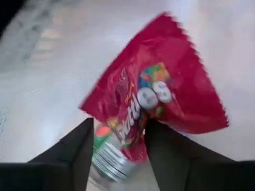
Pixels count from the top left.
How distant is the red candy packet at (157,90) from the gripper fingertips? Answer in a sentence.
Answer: The gap is 0.034 m.
